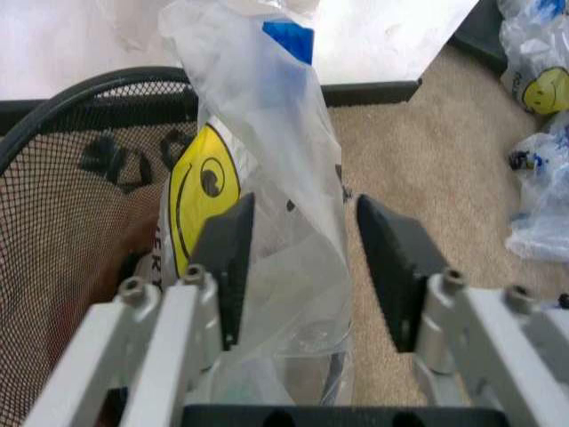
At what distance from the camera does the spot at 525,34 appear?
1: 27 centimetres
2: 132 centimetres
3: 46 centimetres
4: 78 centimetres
4: 78 centimetres
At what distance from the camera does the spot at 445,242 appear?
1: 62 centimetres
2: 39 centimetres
1: 62 centimetres
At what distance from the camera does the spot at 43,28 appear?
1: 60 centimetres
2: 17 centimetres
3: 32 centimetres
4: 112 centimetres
3: 32 centimetres
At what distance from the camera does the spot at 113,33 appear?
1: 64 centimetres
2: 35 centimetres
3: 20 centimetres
2: 35 centimetres
